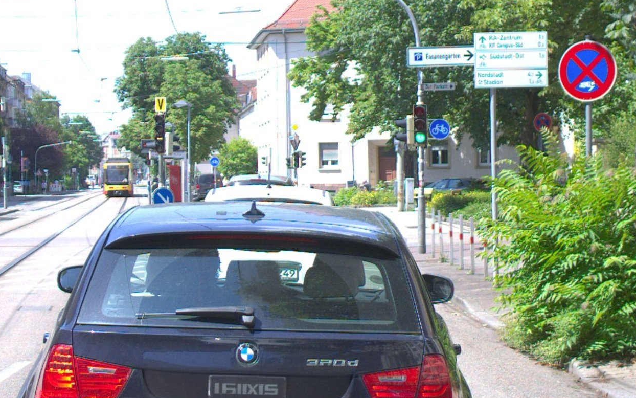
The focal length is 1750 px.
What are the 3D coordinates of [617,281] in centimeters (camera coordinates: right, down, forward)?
(258, 70, 1523)

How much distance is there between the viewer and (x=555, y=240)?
53.3ft

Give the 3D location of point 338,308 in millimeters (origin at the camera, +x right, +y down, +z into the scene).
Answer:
(80, 432, 6937)

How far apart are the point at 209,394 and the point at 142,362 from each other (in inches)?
10.2

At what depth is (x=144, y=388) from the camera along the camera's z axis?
20.2 ft

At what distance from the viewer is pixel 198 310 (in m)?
7.45

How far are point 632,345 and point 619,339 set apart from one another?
0.14 m

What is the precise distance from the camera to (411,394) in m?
6.15

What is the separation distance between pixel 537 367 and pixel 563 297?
117cm

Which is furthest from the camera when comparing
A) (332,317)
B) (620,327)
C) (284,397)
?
(620,327)

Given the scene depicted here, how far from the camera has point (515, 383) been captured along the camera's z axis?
14.1 meters

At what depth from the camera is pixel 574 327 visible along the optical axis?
15650mm

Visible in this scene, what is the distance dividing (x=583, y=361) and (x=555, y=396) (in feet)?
6.15

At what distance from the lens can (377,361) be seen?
6249mm

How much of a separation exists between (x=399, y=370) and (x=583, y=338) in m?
9.24

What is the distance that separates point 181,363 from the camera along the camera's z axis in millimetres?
6123

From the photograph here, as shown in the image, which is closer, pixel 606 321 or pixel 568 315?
pixel 606 321

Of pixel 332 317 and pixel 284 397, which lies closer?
pixel 284 397

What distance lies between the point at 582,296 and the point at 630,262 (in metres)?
0.49

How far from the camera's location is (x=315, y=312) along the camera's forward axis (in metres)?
7.14

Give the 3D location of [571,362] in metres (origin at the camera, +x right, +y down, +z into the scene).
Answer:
(2.18, 1.39, 15.16)

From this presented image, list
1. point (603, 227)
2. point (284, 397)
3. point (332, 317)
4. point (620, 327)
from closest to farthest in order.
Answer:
point (284, 397) < point (332, 317) < point (620, 327) < point (603, 227)

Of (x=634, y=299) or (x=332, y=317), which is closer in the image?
(x=332, y=317)
